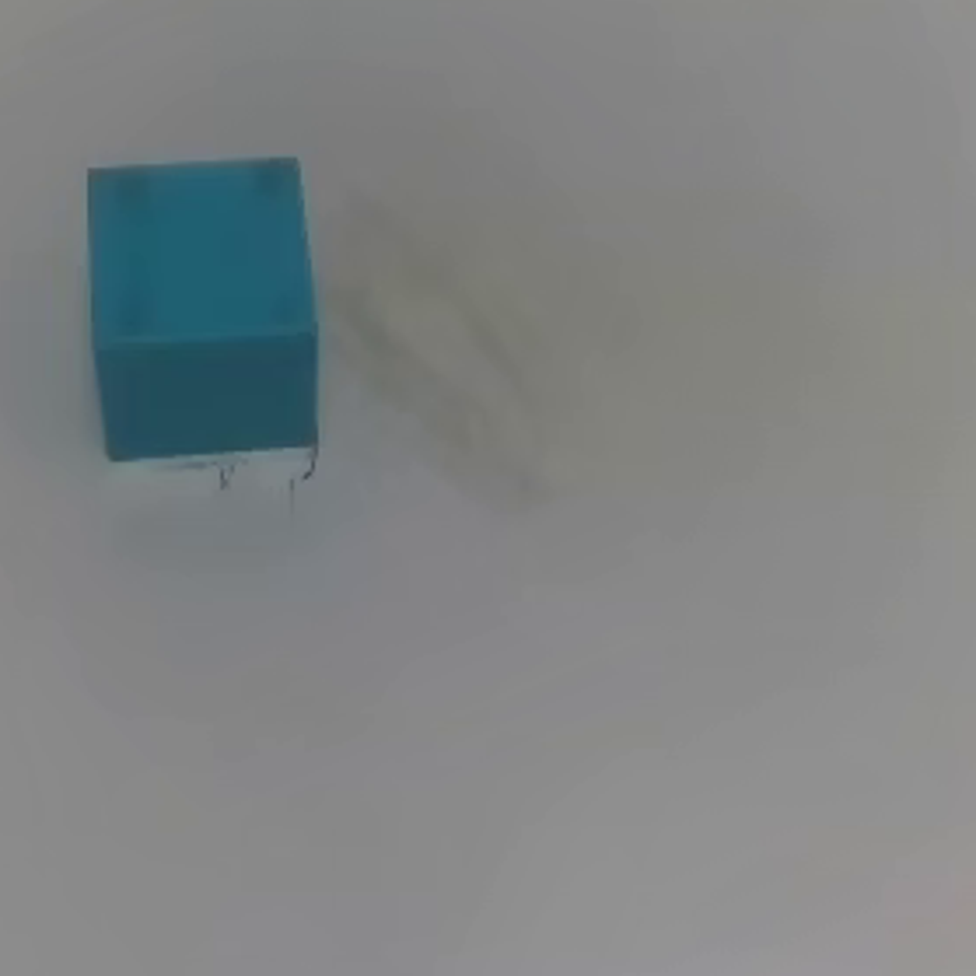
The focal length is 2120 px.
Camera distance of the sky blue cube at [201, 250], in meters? about 0.370 m
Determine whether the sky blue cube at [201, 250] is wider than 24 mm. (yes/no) yes
